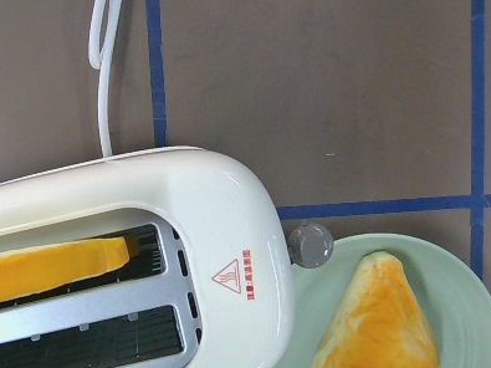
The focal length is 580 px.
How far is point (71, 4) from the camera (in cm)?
41.7
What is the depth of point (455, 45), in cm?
42.4
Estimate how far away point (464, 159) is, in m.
0.44
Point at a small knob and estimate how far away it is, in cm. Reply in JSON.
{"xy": [311, 244], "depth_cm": 30.4}
